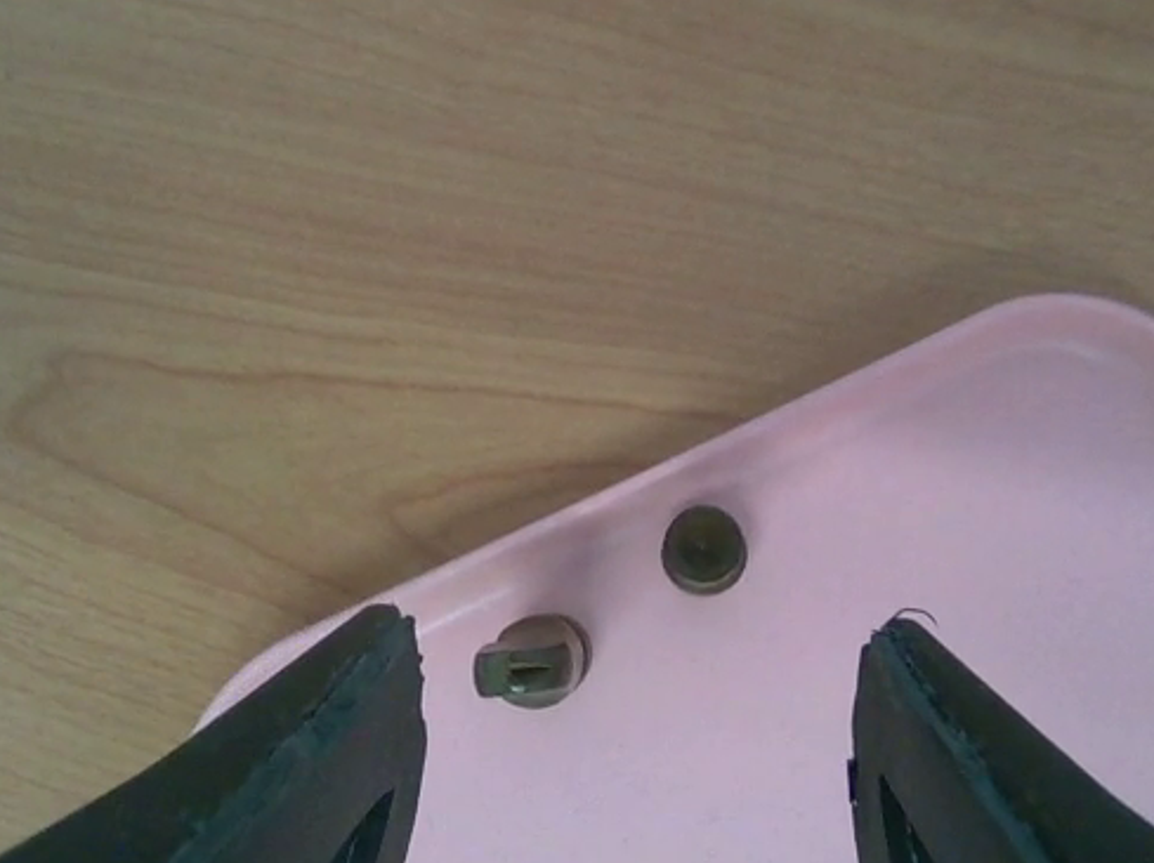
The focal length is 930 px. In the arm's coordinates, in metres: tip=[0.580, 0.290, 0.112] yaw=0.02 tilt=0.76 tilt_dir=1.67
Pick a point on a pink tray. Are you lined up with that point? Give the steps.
Pink tray: pixel (1046, 477)
Spot straight below the gripper: (681, 652)
Offset right in the image ~ 0.075 m
Offset up in the image ~ 0.036 m
Image right, in the arm's axes = (cos(yaw), sin(yaw)) = (cos(0.02), sin(0.02)) = (1.000, 0.020)
Image up, in the arm's axes = (-sin(yaw), cos(yaw)) = (-0.020, 1.000)
Move = offset right * image right + offset up * image up = 0.075 * (1.000, 0.020) + 0.036 * (-0.020, 1.000) = (0.074, 0.037) m
New position = tip + move = (0.580, 0.290) + (0.074, 0.037) = (0.654, 0.327) m
Length of the move = sqrt(0.074**2 + 0.037**2) = 0.083 m
Lined up (within 0.02 m)? 0.083 >= 0.02, so no
